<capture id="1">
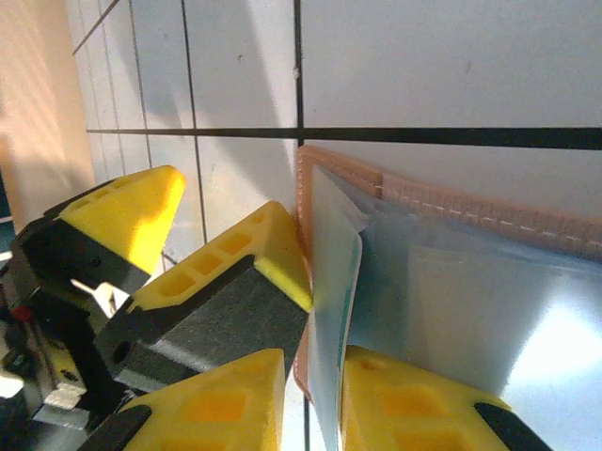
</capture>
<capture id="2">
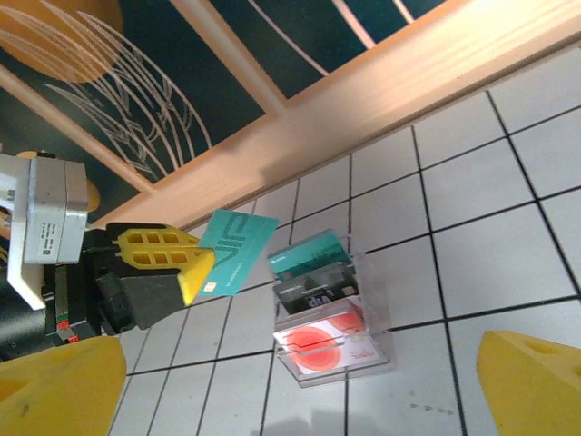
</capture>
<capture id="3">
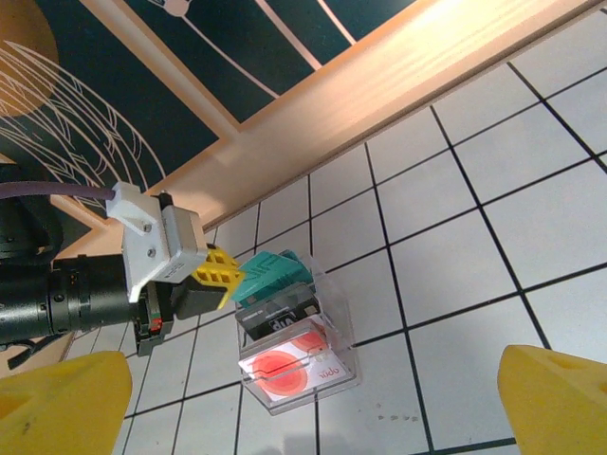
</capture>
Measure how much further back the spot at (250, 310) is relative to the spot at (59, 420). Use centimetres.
Close to 31.0 cm.
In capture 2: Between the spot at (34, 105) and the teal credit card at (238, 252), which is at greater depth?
The spot at (34, 105) is the more distant one.
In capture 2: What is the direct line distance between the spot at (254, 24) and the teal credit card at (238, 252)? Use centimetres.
35.3 cm or so.
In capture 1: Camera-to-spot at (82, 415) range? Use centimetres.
Roughly 11.5 cm from the viewpoint.
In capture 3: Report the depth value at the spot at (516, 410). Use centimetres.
Roughly 8.6 cm.
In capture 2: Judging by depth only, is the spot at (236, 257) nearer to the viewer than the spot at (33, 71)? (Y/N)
Y
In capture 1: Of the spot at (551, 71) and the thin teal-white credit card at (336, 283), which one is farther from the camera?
Looks like the thin teal-white credit card at (336, 283).
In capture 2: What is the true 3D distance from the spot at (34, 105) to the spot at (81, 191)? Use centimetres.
About 59.8 cm.
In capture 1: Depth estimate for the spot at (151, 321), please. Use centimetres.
It's roughly 10.0 cm from the lens.
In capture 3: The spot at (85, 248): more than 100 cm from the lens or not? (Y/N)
N
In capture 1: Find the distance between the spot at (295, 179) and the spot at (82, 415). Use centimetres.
Somewhere around 10.5 cm.
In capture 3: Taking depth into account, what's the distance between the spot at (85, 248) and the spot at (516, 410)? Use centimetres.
About 84.5 cm.
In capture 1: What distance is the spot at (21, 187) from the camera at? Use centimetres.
It's about 56.2 cm away.
